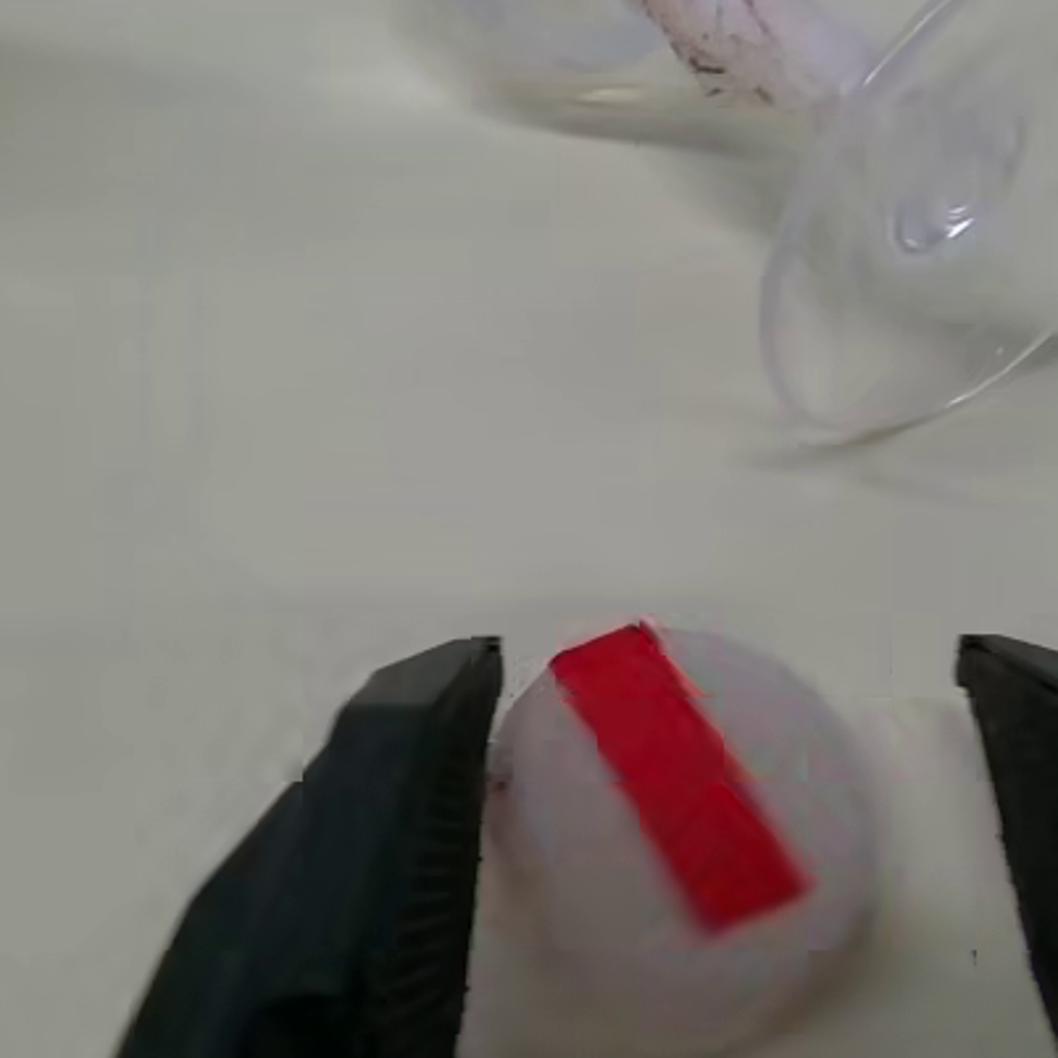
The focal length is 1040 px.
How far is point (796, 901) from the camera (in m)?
0.09
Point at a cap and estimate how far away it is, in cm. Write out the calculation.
Pixel: (690, 838)
Endpoints: (682, 630), (682, 1054)
Apparent span = 1054 - 630 = 424 px
True span: about 3.9 cm
Distance from the camera = focal length * true span / apparent span = 1040 * 3.9 / 424 = 9.6 cm
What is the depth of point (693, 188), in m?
0.18
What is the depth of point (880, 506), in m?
0.14
